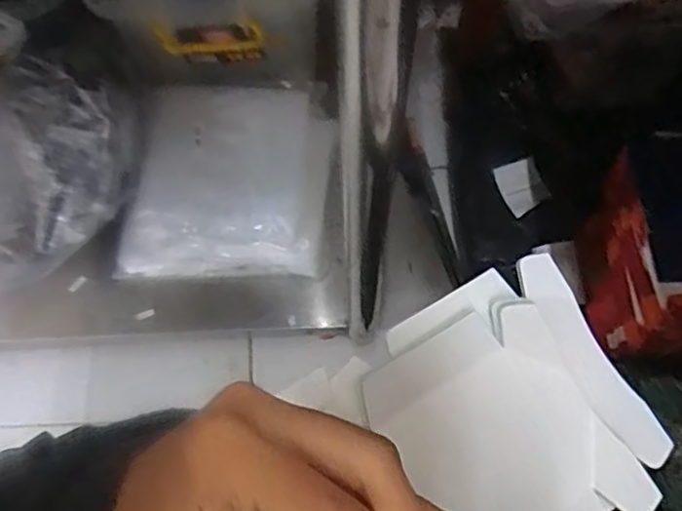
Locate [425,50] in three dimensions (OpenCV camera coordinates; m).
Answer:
(0.149, -0.363, 1.110)

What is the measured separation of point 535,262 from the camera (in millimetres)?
459

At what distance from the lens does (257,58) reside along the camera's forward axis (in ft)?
2.715

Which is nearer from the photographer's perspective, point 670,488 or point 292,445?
point 292,445

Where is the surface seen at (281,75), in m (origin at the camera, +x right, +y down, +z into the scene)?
(-0.082, -0.246, 0.858)

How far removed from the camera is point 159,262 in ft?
2.744

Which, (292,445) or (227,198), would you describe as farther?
(227,198)

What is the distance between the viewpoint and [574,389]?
1.438 ft

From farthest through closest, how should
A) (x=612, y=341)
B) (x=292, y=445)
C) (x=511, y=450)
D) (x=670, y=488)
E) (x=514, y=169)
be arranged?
(x=514, y=169) → (x=612, y=341) → (x=670, y=488) → (x=511, y=450) → (x=292, y=445)

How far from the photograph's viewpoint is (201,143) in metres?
0.832

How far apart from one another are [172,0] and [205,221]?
0.263m

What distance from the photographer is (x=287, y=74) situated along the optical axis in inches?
33.81

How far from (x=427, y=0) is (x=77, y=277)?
782 mm

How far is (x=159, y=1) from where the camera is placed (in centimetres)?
73.0

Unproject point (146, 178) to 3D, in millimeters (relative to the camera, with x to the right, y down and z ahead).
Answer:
(-251, -99, 811)

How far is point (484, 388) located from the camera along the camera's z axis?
1.421ft

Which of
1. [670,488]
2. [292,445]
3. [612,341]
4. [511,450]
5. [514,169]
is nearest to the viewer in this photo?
[292,445]

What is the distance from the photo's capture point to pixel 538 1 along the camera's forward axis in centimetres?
44.9

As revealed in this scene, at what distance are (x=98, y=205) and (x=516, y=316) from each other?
54.3 centimetres

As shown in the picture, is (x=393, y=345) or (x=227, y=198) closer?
(x=393, y=345)

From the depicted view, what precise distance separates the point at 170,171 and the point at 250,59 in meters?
0.182

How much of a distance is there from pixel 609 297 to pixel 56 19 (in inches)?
29.65

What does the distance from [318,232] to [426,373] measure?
39.6 centimetres
